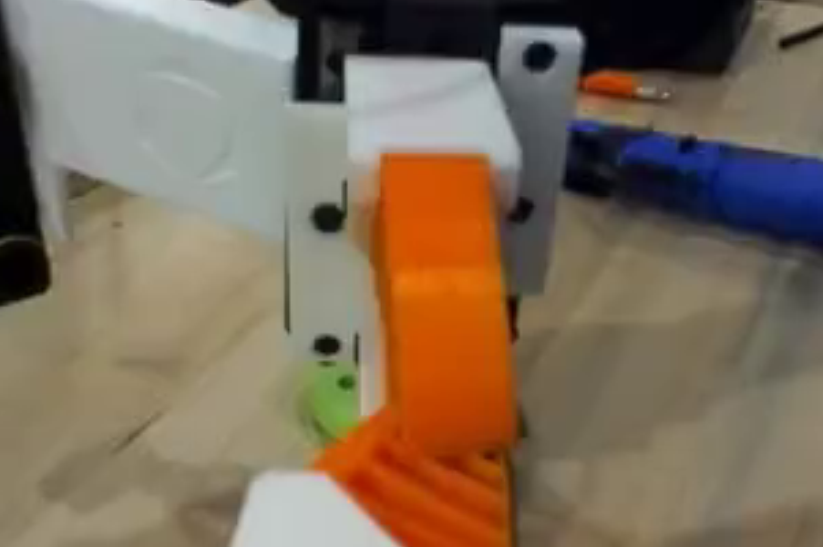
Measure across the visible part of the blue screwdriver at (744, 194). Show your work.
True size: about 4.4 cm
Edge pixels: (738, 227), (754, 149)
Size in the image = sqrt((754 - 738)^2 + (227 - 149)^2) = 80 px
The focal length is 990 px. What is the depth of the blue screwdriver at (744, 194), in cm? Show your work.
Distance from the camera = focal length * true size / size in the image = 990 * 4.4 / 80 = 54.5 cm
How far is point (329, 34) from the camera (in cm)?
22.6
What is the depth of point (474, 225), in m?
0.16
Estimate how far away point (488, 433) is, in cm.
14.9
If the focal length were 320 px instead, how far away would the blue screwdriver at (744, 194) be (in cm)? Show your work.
Distance from the camera = focal length * true size / size in the image = 320 * 4.4 / 80 = 17.6 cm
